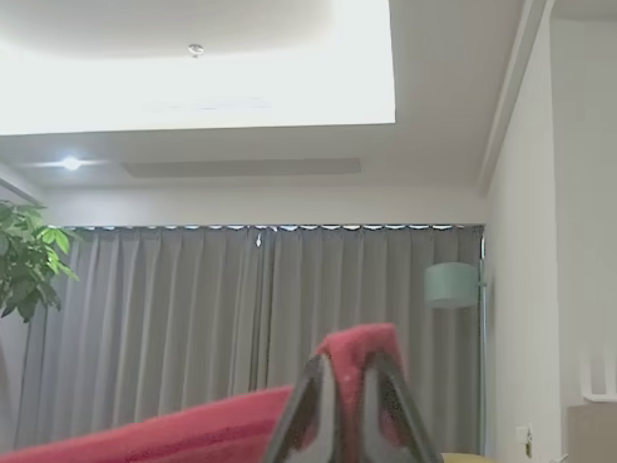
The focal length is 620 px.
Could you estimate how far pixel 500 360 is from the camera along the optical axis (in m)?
2.89

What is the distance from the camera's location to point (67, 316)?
13.794 feet

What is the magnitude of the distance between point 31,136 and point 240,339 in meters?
1.68

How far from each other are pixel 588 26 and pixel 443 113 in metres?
1.17

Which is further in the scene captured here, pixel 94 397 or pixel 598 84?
pixel 94 397

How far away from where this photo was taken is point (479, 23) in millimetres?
2510

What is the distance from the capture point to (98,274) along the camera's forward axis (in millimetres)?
4268

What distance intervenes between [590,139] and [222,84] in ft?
6.51

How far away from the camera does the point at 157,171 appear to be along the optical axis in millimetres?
4185

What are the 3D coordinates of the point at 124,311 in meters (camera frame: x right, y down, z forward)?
(-1.215, 0.539, 4.144)

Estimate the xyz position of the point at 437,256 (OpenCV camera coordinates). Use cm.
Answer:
(82.0, 16.1, 391.3)

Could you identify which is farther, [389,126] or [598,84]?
[389,126]

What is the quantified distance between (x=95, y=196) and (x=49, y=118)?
3.153 ft

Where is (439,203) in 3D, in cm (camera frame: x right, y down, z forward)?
(84.6, -17.2, 399.7)

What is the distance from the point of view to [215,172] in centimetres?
411.8

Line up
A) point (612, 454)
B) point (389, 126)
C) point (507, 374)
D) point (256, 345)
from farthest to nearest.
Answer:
point (256, 345) → point (389, 126) → point (507, 374) → point (612, 454)

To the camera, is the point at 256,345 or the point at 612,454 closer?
the point at 612,454

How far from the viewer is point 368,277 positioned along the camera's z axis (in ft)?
12.92

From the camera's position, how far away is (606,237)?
6.019 ft

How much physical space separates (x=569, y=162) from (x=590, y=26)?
0.48 m

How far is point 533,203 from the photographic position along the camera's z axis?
2.27m

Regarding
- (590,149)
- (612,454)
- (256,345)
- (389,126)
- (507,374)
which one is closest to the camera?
(612,454)

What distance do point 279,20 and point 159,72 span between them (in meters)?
0.79
